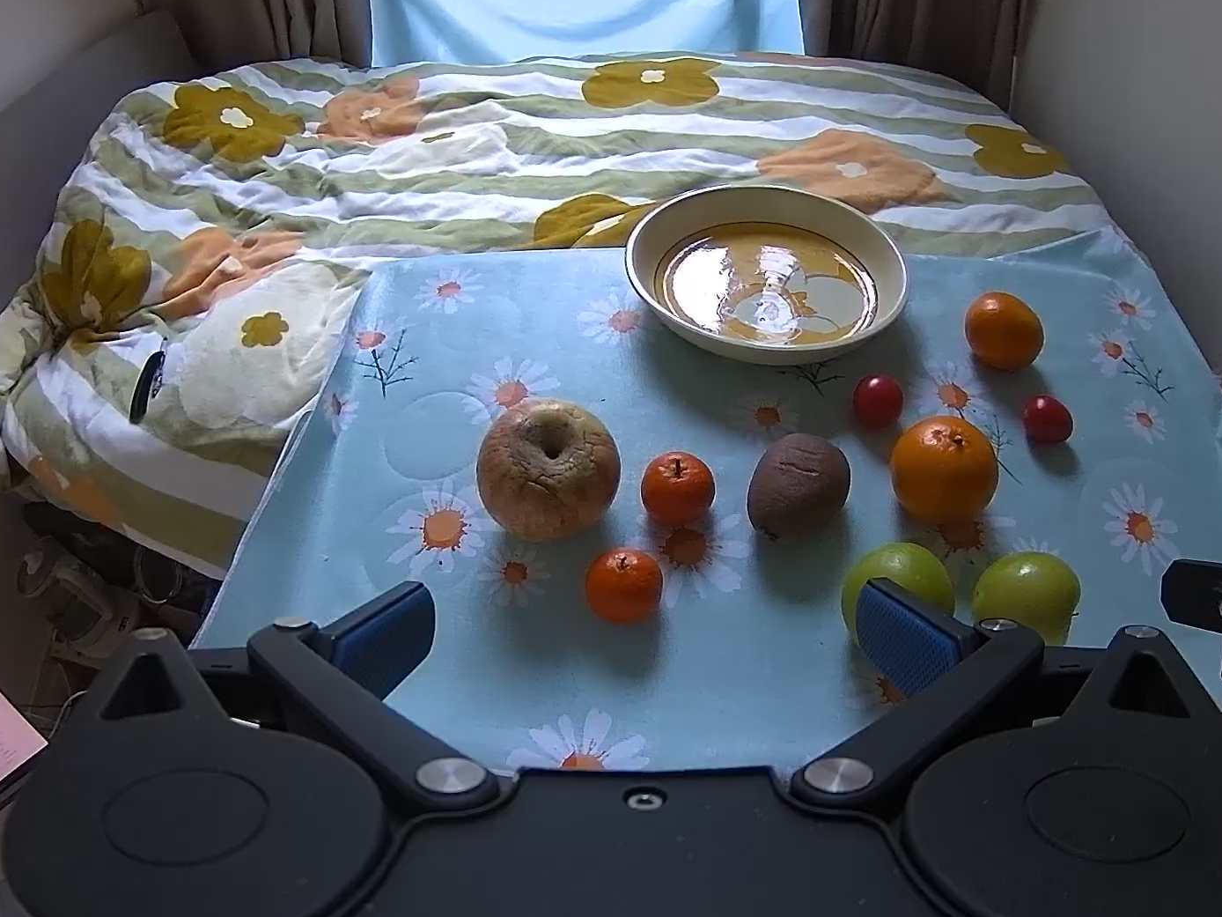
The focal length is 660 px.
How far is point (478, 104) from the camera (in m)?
1.107
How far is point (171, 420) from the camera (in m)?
0.672
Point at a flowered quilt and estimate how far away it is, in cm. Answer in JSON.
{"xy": [222, 223], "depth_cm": 92.1}
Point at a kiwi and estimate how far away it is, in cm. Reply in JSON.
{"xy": [798, 485], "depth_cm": 31.7}
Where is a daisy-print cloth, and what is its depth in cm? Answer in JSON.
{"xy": [745, 672], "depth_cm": 29.2}
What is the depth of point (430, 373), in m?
0.427
